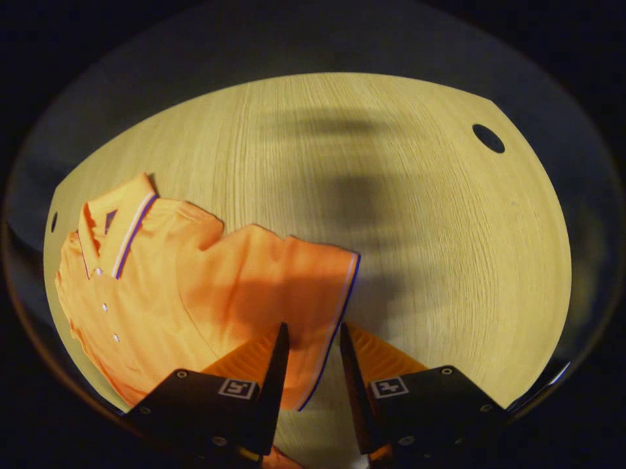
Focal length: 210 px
| closer to viewer the spot at (323,335) vs the table at pixel (413,195) | the spot at (323,335) |
| the table at pixel (413,195) ↔ the spot at (158,204) distance | 0.226 m |
| the spot at (261,227) depth | 0.152 m |
| depth of the spot at (358,153) | 0.163 m |
| viewer distance to the spot at (139,189) | 0.154 m |
